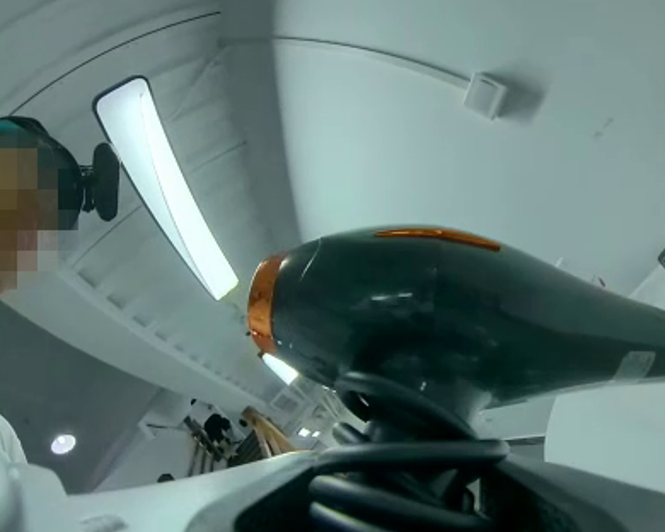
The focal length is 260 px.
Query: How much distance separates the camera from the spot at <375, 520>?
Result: Approximately 5.6 cm.
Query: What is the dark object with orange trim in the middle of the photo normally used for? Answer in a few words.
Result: Drying hair
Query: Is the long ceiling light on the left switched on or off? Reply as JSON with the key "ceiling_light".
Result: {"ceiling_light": "on"}
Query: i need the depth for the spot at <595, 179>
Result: Approximately 41.0 cm.
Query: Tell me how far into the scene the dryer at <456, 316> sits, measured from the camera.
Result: Approximately 8.1 cm.
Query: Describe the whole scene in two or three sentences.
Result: A dark hair dryer with orange trim fills much of the view, with its black cord wrapped around the handle. Behind it is a pale indoor room with a long bright light on the ceiling. At the left edge is part of a person whose face has been pixelated.
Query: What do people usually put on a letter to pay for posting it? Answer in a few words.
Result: A postage stamp
